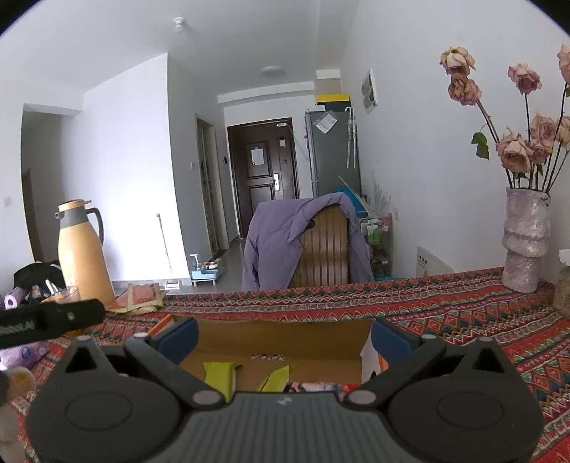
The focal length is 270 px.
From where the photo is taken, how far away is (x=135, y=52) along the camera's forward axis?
6.068 ft

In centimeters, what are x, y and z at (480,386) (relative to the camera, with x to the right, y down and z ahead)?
(5.1, 3.4, 4.9)

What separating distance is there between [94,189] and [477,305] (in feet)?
11.707

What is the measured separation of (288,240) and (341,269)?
0.262 m

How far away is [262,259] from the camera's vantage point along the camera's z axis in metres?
1.190

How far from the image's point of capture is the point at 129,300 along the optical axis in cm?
58.5

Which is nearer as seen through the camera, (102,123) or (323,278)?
(323,278)

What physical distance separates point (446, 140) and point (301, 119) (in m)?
3.790

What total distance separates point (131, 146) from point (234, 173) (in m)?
2.317

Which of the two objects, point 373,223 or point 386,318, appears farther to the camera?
point 373,223

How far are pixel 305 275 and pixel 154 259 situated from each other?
2.224 meters

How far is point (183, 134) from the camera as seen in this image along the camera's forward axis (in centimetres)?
270.6

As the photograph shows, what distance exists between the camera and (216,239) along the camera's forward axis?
149.34 inches

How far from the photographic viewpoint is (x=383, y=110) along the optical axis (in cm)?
162.9

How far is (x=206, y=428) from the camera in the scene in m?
0.044

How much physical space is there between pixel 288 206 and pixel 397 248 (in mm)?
1041

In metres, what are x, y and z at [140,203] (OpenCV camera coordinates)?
(-1.610, -0.598, 2.574)

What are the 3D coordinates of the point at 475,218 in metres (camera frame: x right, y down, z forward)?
(0.715, -0.148, 0.810)

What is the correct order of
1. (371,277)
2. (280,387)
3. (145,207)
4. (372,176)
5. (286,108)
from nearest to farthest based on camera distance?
1. (280,387)
2. (371,277)
3. (372,176)
4. (145,207)
5. (286,108)

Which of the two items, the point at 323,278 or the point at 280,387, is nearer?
the point at 280,387

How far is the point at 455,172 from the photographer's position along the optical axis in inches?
35.46

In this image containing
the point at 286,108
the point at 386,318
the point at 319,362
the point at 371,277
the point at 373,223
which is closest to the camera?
the point at 319,362

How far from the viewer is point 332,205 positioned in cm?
112.6
